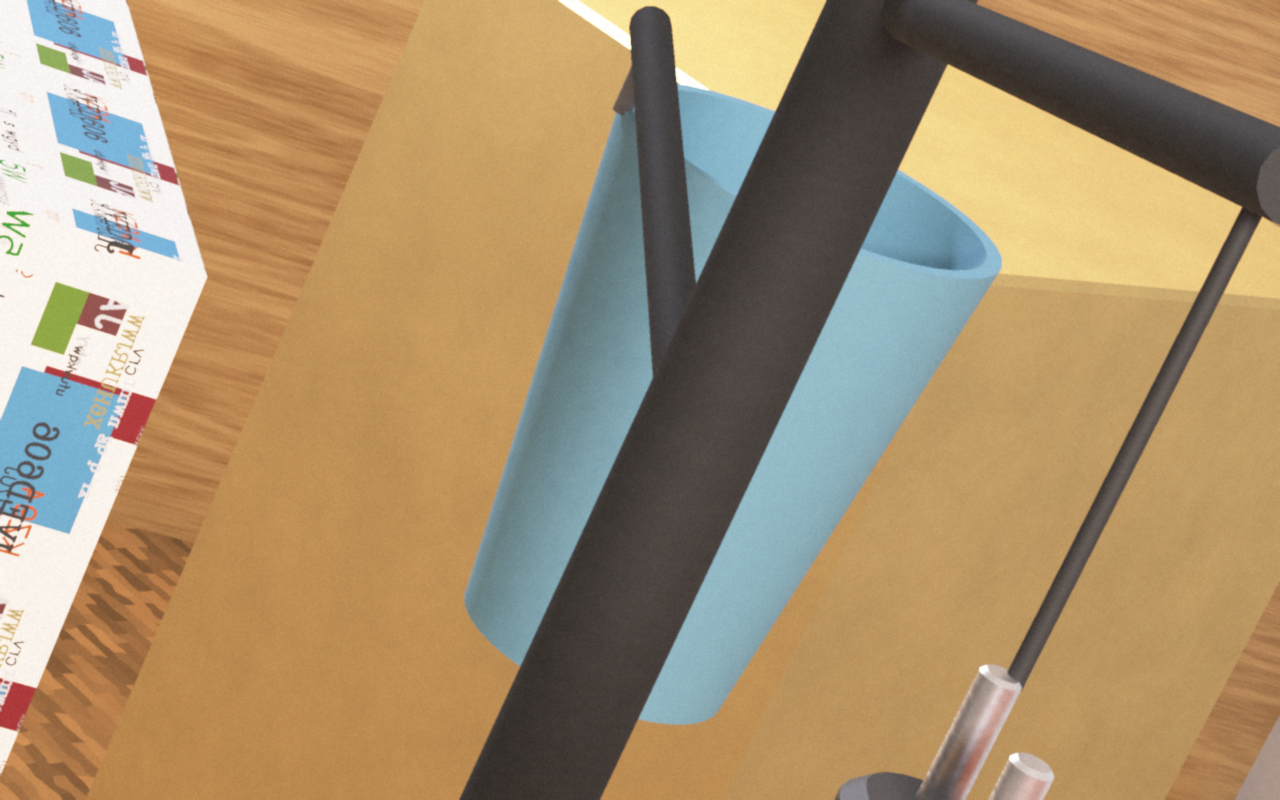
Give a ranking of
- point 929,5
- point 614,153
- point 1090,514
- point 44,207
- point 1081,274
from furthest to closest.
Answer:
point 1081,274 → point 614,153 → point 44,207 → point 929,5 → point 1090,514

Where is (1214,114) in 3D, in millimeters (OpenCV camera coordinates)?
(54, -27, 359)

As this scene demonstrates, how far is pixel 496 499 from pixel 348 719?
117.5 centimetres

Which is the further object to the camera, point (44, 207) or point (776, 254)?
point (44, 207)

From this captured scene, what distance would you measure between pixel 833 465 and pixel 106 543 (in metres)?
3.015

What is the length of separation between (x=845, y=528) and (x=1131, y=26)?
2.172 m

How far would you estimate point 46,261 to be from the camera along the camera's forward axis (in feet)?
1.941

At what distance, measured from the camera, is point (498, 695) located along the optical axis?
70.12 inches

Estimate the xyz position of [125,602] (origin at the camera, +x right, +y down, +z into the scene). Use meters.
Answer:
(-0.472, 0.186, 3.517)

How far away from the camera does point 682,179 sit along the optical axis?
59.6 cm

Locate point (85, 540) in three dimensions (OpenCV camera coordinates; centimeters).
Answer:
(-8.8, 2.2, 61.2)

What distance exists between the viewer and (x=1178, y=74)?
3787mm

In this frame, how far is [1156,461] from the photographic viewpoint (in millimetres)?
1803

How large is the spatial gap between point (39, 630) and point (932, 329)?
0.515 ft

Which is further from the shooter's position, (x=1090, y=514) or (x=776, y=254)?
(x=776, y=254)

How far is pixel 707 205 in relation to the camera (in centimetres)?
63.4

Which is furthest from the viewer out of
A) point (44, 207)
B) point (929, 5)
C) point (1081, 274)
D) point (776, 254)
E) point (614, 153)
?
point (1081, 274)

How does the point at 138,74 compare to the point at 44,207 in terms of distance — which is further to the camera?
the point at 138,74

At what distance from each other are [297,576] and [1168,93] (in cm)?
151.4

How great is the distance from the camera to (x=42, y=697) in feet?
10.739

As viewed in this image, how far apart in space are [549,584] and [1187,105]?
1.022ft

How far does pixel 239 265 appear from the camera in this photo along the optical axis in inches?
141.44

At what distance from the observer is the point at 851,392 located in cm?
64.6
